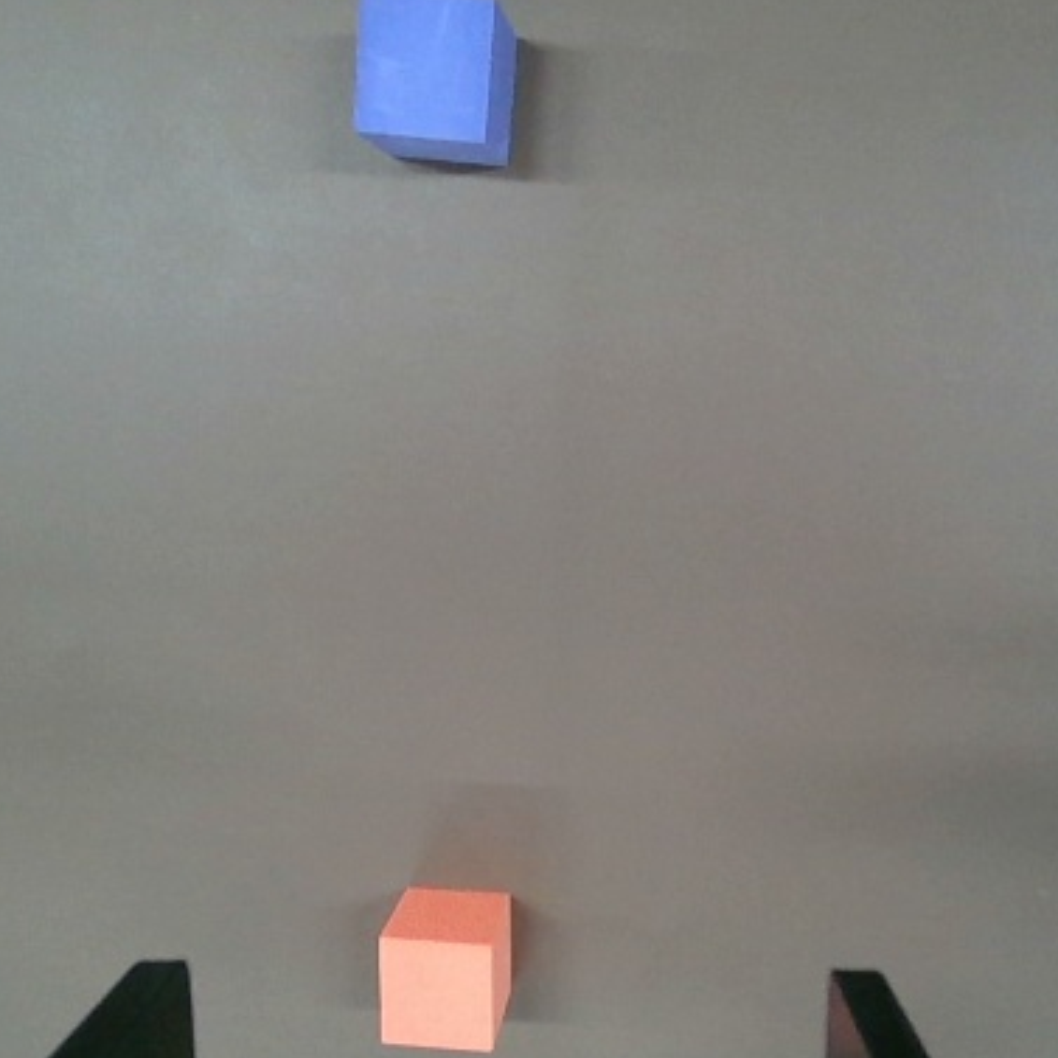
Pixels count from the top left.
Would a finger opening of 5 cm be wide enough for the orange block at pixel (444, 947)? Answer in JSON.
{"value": false}
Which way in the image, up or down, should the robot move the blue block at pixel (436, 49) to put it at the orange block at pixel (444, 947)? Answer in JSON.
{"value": "down"}
